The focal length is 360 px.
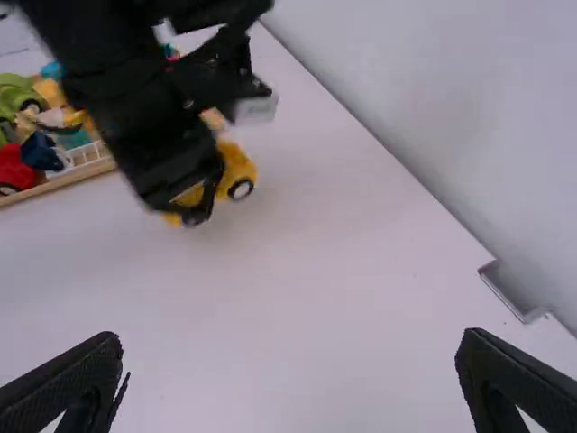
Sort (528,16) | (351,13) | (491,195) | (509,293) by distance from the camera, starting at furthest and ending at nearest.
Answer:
(351,13)
(491,195)
(509,293)
(528,16)

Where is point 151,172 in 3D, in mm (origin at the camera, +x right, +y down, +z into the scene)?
(-89, -31, 228)

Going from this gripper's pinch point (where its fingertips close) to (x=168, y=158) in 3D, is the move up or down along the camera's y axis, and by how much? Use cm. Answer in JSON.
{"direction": "up", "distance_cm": 7.6}

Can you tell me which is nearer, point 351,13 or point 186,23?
point 186,23

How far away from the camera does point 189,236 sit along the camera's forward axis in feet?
1.280

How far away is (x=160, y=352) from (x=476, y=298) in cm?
30.6

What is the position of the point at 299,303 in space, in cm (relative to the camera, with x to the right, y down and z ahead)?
(1.0, 8.0, 34.3)

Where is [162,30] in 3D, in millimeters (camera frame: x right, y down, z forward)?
(-247, -371, 682)

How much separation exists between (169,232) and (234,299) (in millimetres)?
114

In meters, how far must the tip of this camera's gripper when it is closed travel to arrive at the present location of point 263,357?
0.236

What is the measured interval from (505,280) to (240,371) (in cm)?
28.4

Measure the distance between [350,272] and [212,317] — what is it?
0.472 ft

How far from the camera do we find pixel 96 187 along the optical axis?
1.427 ft

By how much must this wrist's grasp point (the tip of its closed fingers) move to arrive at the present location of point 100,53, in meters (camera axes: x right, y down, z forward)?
(-0.100, -0.123, 0.089)

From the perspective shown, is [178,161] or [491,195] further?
[491,195]

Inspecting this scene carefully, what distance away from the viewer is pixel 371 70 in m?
0.480

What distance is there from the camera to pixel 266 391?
0.297 metres

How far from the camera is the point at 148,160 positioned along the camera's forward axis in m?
0.230

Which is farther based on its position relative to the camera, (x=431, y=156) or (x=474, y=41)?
(x=431, y=156)

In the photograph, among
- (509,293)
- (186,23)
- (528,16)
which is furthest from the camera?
(509,293)

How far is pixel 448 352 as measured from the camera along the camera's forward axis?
31.5 centimetres

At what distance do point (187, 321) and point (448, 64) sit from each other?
0.370m

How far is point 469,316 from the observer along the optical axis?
33.6 cm

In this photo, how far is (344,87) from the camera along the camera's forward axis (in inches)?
21.78

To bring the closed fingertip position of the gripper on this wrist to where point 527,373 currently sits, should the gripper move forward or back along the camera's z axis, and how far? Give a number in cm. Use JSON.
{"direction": "back", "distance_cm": 2.7}

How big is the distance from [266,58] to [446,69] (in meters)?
0.343

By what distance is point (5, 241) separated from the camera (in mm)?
388
